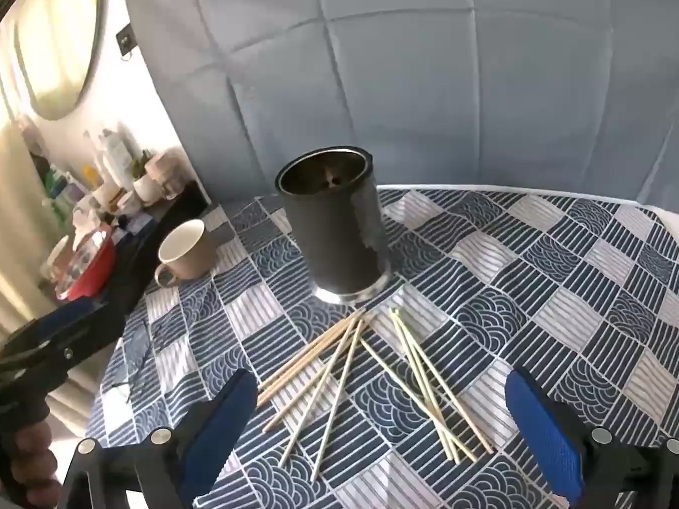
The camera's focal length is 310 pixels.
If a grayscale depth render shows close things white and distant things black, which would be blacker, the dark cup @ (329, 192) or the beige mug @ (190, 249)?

the beige mug

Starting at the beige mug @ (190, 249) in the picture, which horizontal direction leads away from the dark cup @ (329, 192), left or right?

left

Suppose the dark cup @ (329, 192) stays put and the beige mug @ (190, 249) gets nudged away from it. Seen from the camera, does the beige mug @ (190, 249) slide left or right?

left

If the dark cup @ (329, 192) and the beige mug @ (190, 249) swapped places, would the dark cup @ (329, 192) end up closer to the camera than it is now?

no

